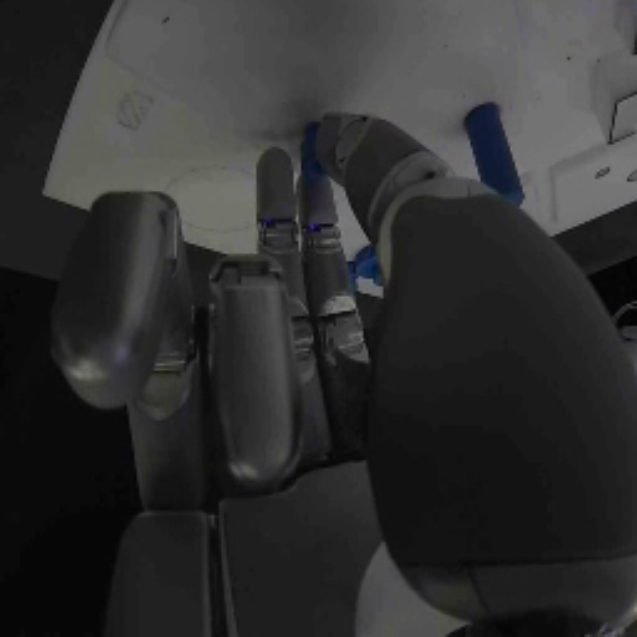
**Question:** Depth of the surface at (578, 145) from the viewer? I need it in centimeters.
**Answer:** 15.8 cm.

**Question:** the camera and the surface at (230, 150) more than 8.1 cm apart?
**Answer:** Yes.

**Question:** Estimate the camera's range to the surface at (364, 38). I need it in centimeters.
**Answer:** 8.7 cm.

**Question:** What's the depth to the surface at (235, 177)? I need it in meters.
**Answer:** 0.166 m.

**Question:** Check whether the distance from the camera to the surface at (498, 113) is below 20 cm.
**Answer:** Yes.

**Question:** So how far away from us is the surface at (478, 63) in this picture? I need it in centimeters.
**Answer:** 9.5 cm.

